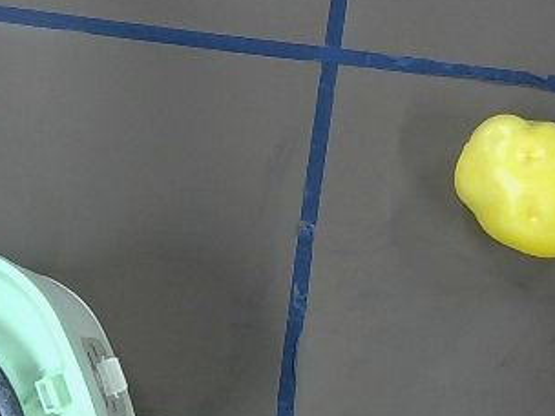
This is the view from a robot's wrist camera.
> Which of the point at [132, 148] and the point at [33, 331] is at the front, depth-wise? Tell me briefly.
Going with the point at [33, 331].
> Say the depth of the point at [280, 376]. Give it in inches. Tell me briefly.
About 19.7 in.
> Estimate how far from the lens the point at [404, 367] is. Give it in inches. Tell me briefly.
Around 19.7 in.
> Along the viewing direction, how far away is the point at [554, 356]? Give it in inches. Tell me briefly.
Maybe 19.9 in.
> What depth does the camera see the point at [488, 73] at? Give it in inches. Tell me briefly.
20.8 in or so.
